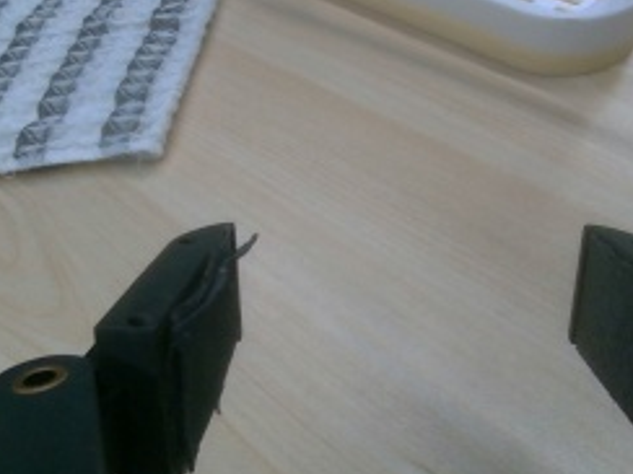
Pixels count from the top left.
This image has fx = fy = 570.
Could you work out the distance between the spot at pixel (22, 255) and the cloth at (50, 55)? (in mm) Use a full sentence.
The 3D distance between the spot at pixel (22, 255) and the cloth at (50, 55) comes to 116 millimetres.
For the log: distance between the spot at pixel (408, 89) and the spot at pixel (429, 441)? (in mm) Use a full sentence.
Measured in 3D, the distance from the spot at pixel (408, 89) to the spot at pixel (429, 441) is 136 millimetres.
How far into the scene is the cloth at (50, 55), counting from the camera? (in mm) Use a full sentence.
The cloth at (50, 55) has a depth from the camera of 268 millimetres.
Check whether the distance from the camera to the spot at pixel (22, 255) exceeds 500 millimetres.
no
